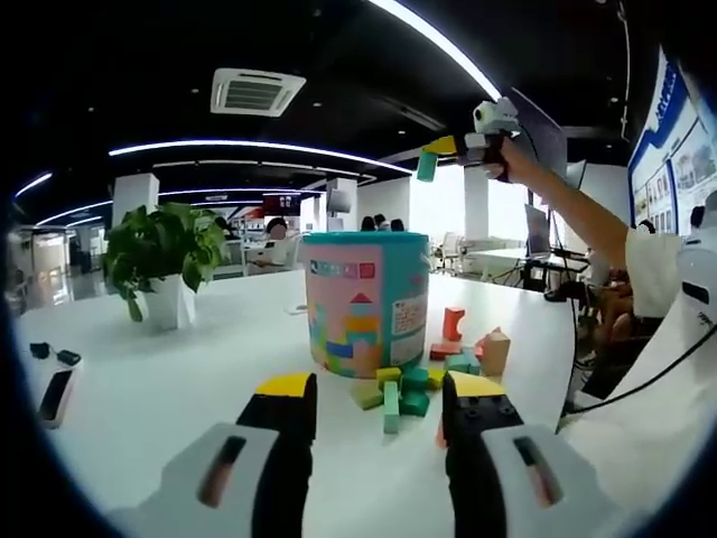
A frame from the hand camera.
How far from the camera would you say the point at column 480, row 299 is? Answer: 0.70 metres
Range to the point at column 510, row 230? Answer: 4.23 metres
Of the two, the point at column 415, row 109 and the point at column 255, row 102, which is closest to the camera? Answer: the point at column 255, row 102
From the camera, how far is the point at column 417, row 299? Answer: 0.32 metres
Let me know the depth of the point at column 448, row 179. Answer: 5.13 metres
What depth does the camera see the point at column 415, row 223 at? Answer: 5.86 metres
